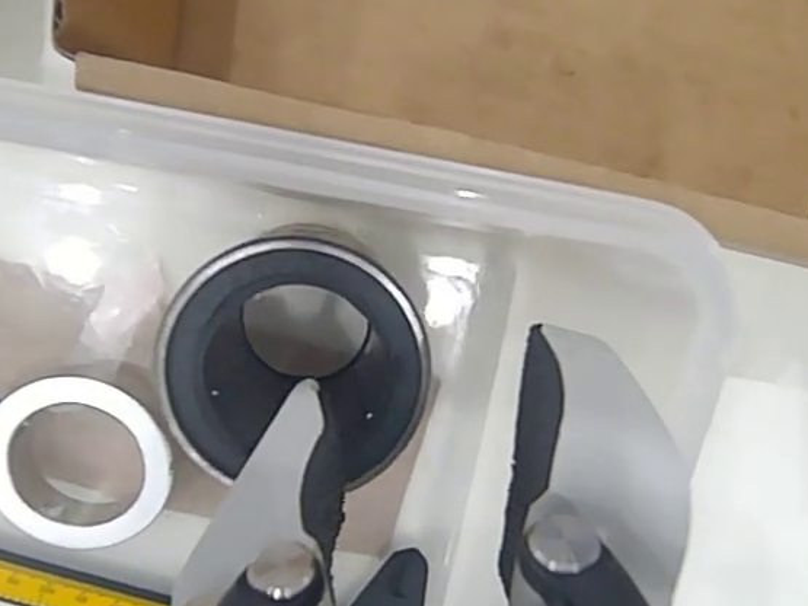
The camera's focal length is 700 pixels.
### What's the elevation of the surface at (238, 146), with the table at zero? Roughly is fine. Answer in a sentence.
The surface at (238, 146) is 9 cm above the table.

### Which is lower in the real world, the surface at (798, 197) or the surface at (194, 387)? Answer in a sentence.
Of the surface at (798, 197) and the surface at (194, 387), the surface at (798, 197) is lower.

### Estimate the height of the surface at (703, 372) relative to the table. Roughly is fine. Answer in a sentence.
Measured up from the table, the surface at (703, 372) is at 9 cm.

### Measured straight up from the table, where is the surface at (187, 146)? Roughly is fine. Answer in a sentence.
Relative to the table, the height of the surface at (187, 146) is 9 cm.

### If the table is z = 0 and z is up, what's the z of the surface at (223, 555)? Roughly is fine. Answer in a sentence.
Relative to the table, the height of the surface at (223, 555) is 11 cm.

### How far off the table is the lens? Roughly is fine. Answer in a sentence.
The lens's height over the table is 20 cm.

